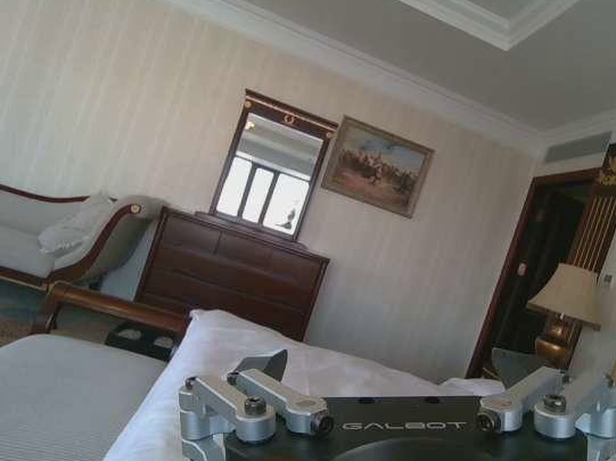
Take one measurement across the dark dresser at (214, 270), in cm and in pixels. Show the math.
Real size ≈ 113.3 cm
Endpoints: (150, 251), (314, 302)
Apparent size = sqrt((314 - 150)^2 + (302 - 251)^2) = 172 px
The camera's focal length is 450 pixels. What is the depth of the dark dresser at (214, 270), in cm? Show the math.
Depth = focal length * real size / apparent size = 450 * 113.3 / 172 = 296.4 cm
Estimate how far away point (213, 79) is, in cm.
335.8
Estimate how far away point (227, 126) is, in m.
3.405
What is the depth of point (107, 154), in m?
3.240
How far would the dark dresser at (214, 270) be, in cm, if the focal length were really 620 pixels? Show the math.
Depth = focal length * real size / apparent size = 620 * 113.3 / 172 = 408.4 cm
